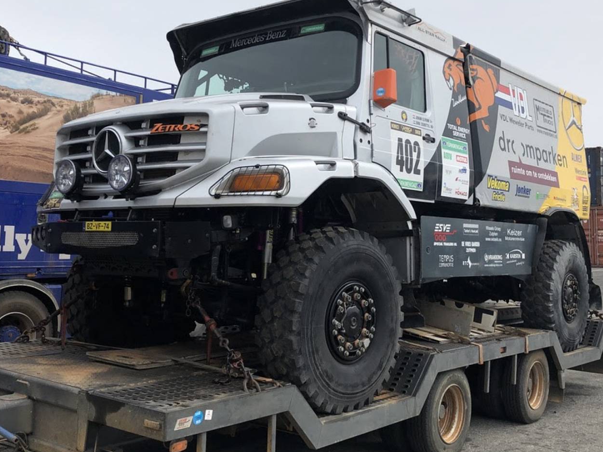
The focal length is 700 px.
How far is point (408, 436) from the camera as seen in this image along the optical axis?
5.45 m

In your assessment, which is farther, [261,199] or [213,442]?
[213,442]

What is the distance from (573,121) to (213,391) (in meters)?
6.37

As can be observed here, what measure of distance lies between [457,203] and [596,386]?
439 cm

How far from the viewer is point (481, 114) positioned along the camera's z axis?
21.1ft

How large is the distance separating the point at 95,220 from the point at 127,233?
47 centimetres

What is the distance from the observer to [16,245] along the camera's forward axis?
7987mm

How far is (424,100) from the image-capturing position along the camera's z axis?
565cm

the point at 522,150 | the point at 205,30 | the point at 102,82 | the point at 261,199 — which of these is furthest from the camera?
the point at 102,82

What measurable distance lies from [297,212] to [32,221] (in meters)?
4.62

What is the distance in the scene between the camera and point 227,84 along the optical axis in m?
5.52

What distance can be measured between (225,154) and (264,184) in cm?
39

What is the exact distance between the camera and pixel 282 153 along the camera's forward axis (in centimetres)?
441

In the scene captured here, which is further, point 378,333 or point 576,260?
point 576,260

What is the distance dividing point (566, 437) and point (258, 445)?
2830 millimetres

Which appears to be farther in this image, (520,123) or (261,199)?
(520,123)

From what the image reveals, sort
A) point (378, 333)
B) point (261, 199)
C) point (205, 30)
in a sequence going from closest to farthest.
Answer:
point (261, 199)
point (378, 333)
point (205, 30)

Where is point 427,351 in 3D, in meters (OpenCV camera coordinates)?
(0.97, 0.96, 5.41)

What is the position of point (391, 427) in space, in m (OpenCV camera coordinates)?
(0.70, 1.56, 5.54)

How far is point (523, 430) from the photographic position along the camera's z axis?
6718 millimetres

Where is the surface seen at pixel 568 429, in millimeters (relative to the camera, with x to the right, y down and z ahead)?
(2558, 1945, 6758)

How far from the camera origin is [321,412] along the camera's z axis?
4440 millimetres

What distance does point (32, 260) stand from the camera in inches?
320
